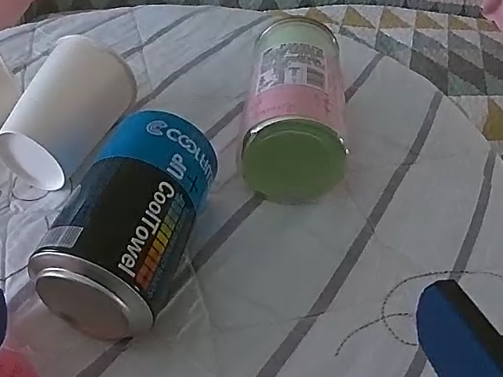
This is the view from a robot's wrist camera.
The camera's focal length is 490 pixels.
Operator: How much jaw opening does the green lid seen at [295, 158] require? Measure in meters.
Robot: Somewhere near 0.061m.
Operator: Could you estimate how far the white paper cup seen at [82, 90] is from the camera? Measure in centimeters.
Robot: Somewhere near 30.2cm.
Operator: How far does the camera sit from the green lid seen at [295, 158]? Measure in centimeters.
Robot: I'd say 28.0cm.
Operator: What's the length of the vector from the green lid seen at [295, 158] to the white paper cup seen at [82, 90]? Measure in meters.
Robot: It comes to 0.138m.
